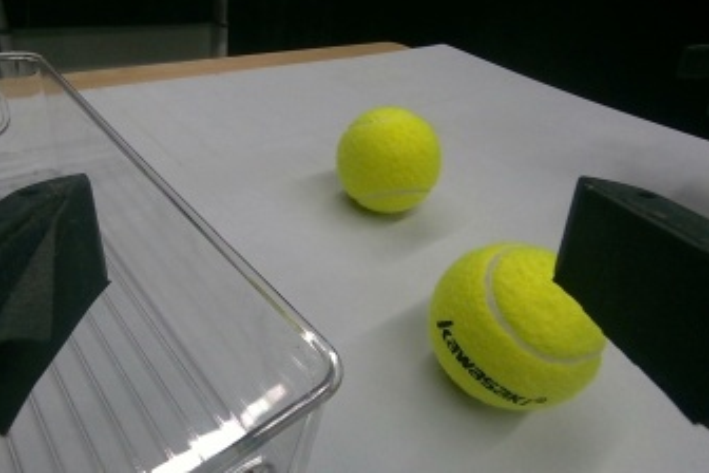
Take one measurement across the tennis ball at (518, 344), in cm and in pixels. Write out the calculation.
Real size ≈ 6.1 cm
Edge pixels: (465, 257), (555, 404)
Size in pixels = √((555 - 465)² + (404 - 257)²) = 172 px
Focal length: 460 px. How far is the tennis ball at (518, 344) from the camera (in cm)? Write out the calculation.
Distance = focal length · real size / size in pixels = 460 · 6.1 / 172 = 16.3 cm
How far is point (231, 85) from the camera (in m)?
0.452
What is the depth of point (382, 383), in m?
0.195
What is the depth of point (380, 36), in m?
1.415
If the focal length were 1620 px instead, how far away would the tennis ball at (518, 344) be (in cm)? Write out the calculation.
Distance = focal length · real size / size in pixels = 1620 · 6.1 / 172 = 57.5 cm
